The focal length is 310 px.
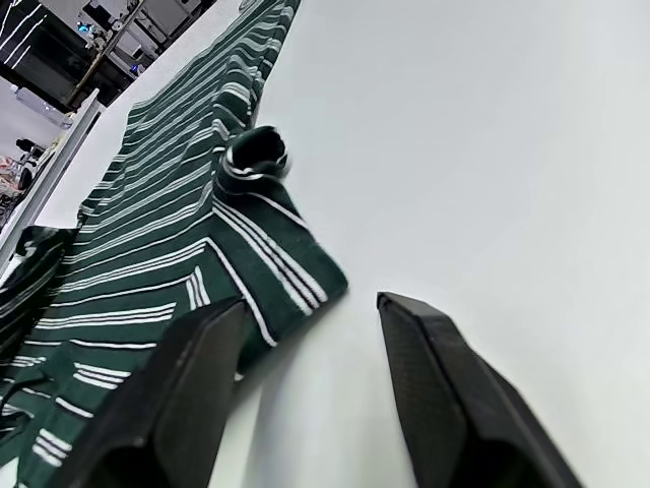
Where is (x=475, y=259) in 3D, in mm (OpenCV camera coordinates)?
(51, -2, 102)

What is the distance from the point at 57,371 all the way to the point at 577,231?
28.5cm

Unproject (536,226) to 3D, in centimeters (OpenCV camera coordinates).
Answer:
(6.7, -1.3, 9.7)

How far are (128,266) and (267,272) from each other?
0.496 feet

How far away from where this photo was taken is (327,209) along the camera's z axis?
14.8cm

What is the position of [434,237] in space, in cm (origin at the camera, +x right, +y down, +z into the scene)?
(4.1, -1.1, 11.3)

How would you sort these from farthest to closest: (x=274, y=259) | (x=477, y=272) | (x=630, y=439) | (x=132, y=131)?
(x=132, y=131) → (x=274, y=259) → (x=477, y=272) → (x=630, y=439)

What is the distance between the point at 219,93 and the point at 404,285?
0.806ft

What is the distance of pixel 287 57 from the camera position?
261 millimetres

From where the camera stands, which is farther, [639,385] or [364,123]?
[364,123]

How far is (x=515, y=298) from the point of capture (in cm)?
9.1

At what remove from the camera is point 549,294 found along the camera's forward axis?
0.087m

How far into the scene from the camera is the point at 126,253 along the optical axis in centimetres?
24.4

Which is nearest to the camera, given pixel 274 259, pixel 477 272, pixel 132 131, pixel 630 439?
pixel 630 439

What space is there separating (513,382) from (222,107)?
10.39 inches

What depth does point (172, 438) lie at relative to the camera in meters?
0.057

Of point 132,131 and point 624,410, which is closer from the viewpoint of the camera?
point 624,410

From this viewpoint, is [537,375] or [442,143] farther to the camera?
[442,143]

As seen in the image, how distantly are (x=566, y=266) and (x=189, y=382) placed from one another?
4.05 inches

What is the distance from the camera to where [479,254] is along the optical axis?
0.334 feet

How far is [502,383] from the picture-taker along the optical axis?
0.198 feet

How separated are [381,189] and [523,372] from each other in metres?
0.086

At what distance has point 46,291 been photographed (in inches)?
11.87
